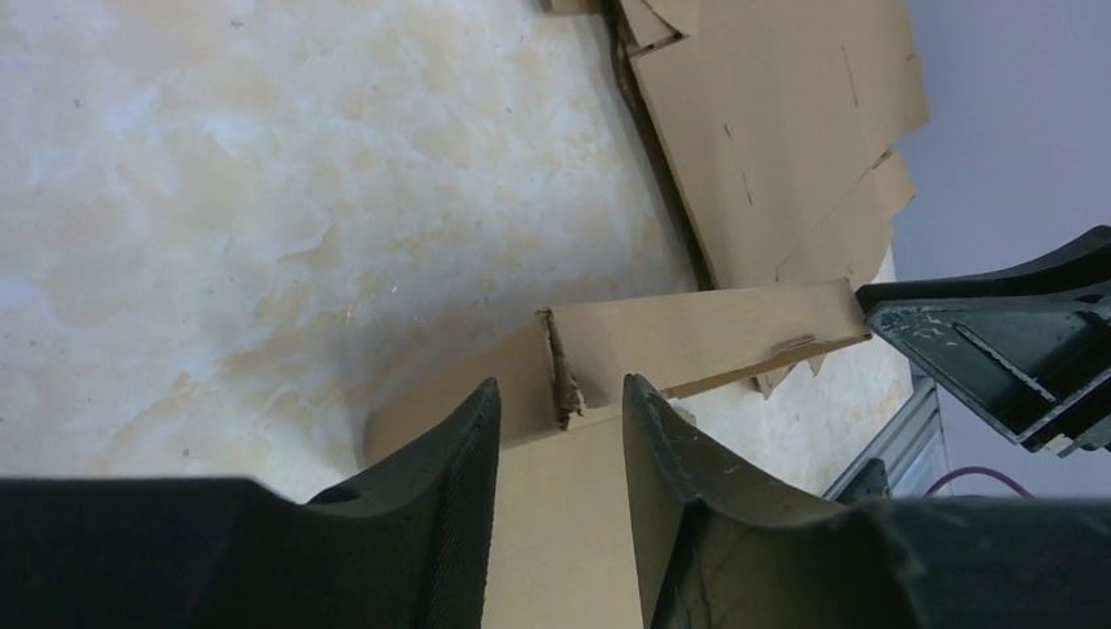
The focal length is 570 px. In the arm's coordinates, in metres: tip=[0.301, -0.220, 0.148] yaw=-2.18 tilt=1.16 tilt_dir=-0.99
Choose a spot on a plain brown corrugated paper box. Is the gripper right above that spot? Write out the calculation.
Plain brown corrugated paper box: at (696, 340)
Going straight down, the gripper lands at: (551, 388)
Gap right in the picture: about 0.062 m
Gap up in the picture: about 0.018 m
Picture right, in the arm's axes = (cos(yaw), sin(yaw)) = (cos(-2.18), sin(-2.18)) = (-0.572, -0.820)
Picture up, in the arm's axes = (-sin(yaw), cos(yaw)) = (0.820, -0.572)
Move = gap right * picture right + gap up * picture up = 0.062 * (-0.572, -0.820) + 0.018 * (0.820, -0.572) = (-0.021, -0.061) m
Goal = tip + move = (0.301, -0.220) + (-0.021, -0.061) = (0.280, -0.281) m
Length of the move = sqrt((-0.021)^2 + (-0.061)^2) = 0.065 m
Lined up (within 0.02 m)? 0.065 >= 0.02, so no
